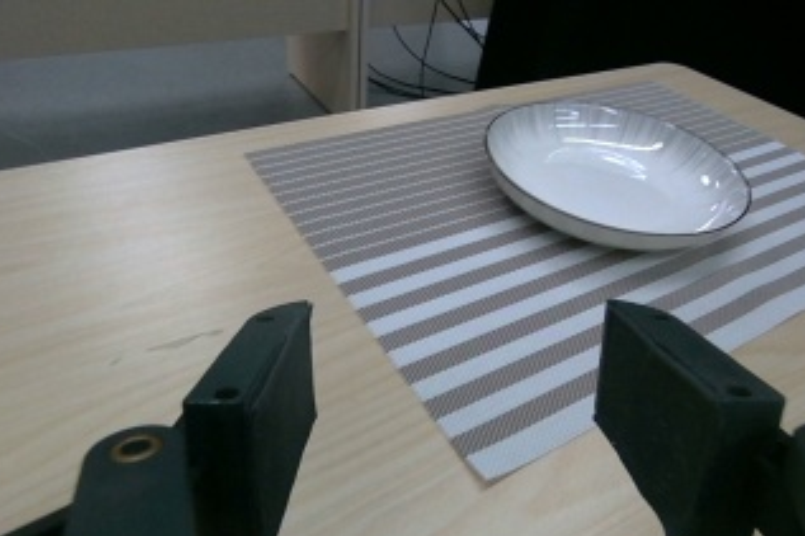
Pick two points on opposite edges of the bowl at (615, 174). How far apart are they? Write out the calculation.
Real span ~ 17.3 cm
Edge pixels: (487, 149), (747, 207)
Apparent span = sqrt((747 - 487)**2 + (207 - 149)**2) = 266 px
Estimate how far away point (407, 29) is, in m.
2.378
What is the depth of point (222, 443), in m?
0.070
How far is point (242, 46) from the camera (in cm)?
231.8
